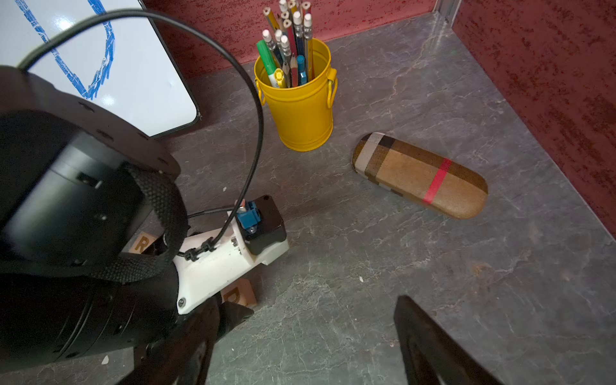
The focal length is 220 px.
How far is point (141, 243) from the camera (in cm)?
29.0
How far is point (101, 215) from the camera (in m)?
0.098
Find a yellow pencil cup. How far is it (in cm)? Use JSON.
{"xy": [300, 106], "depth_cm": 26.8}
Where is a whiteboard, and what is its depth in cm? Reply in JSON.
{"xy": [112, 66], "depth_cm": 28.4}
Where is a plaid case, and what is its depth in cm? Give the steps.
Pixel: (420, 175)
Endpoints: (410, 200), (429, 152)
Apparent size = √((429 - 410)² + (200 - 152)²) = 52 px
Real size ≈ 6.0 cm
Distance from the camera = focal length × real size / apparent size = 220 × 6.0 / 52 = 25.4 cm
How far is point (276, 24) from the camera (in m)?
0.198
